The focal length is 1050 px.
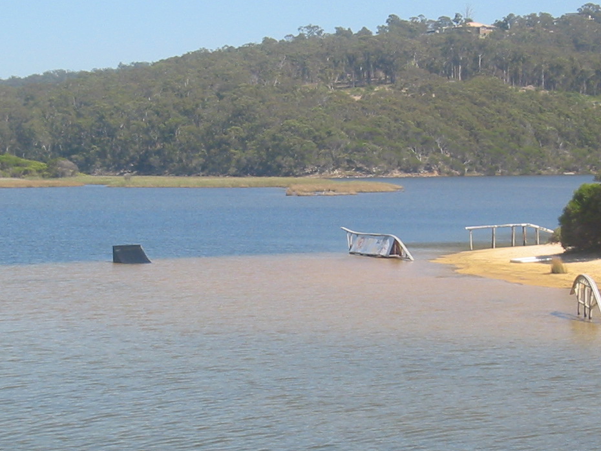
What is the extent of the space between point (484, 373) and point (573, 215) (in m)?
24.0

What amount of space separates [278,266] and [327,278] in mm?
4723

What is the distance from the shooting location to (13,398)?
50.6 ft

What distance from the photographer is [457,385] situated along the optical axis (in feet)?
54.2

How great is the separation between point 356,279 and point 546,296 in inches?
291

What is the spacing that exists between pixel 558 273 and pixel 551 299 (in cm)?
627

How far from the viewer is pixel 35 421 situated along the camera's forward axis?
13942 mm

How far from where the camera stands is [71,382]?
16.7m

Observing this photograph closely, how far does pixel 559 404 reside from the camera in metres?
15.1

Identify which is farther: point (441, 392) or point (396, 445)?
point (441, 392)

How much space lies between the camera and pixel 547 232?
5118cm

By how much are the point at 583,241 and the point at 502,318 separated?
54.5ft

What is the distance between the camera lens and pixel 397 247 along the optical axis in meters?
42.7

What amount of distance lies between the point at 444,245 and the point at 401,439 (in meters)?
37.1

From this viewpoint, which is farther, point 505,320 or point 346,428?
point 505,320

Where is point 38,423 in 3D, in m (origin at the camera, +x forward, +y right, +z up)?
(13.83, -3.50, -2.64)

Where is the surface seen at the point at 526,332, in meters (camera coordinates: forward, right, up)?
(22.15, 4.77, -2.26)

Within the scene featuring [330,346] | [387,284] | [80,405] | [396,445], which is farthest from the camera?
[387,284]

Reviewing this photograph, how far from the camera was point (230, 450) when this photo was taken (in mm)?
12430

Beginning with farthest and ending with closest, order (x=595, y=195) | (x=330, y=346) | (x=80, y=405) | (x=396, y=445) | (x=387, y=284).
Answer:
1. (x=595, y=195)
2. (x=387, y=284)
3. (x=330, y=346)
4. (x=80, y=405)
5. (x=396, y=445)

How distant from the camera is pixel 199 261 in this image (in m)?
41.9

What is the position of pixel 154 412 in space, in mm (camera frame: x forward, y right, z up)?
(14530, -2042, -2616)

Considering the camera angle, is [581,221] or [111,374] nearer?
[111,374]
